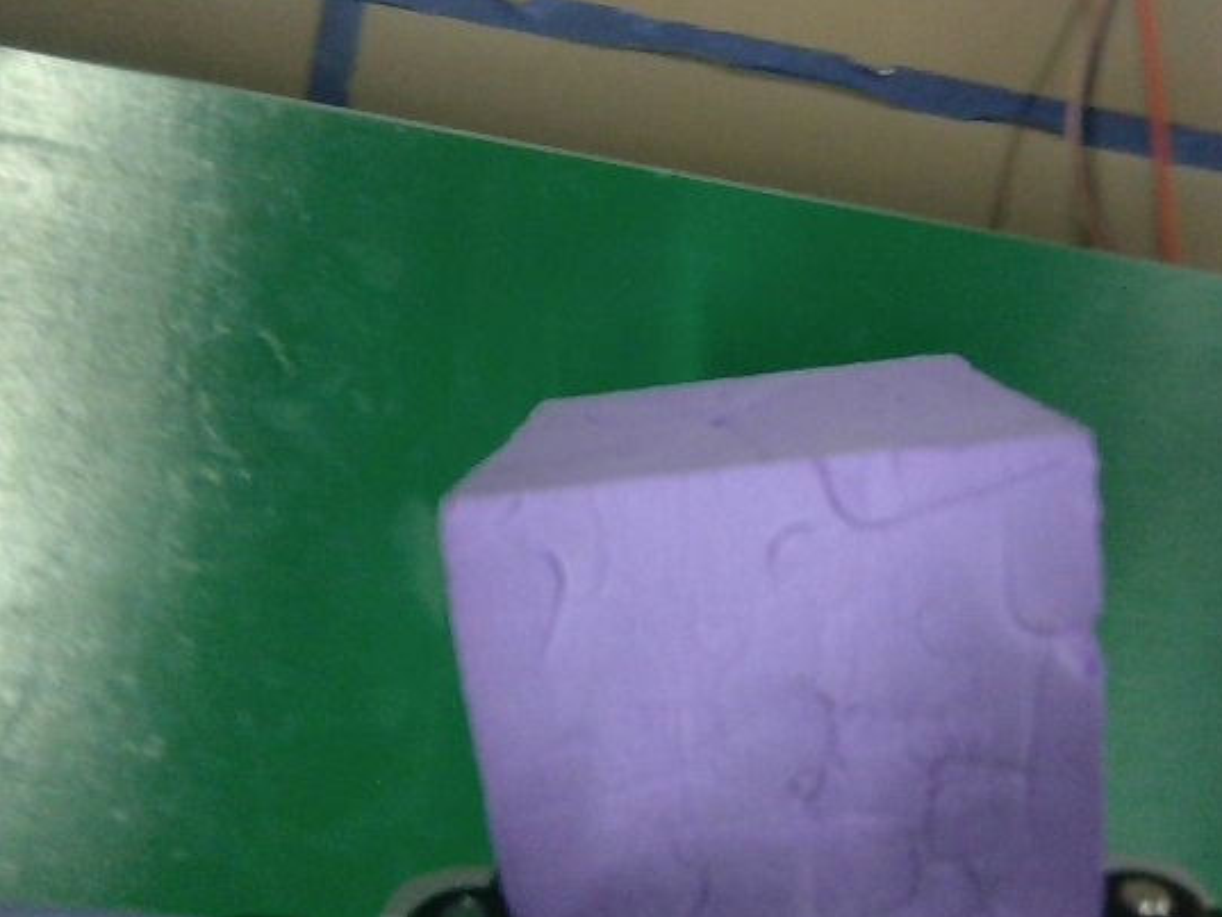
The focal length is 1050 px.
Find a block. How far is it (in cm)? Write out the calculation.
Position in the image: (793, 656)
Endpoints: (458, 659), (1100, 659)
Apparent size = 1100 - 458 = 642 px
Actual size ~ 6.2 cm
Depth = focal length * actual size / apparent size = 1050 * 6.2 / 642 = 10.1 cm
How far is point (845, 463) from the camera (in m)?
0.10
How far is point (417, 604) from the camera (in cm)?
19.5
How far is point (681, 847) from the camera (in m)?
0.10
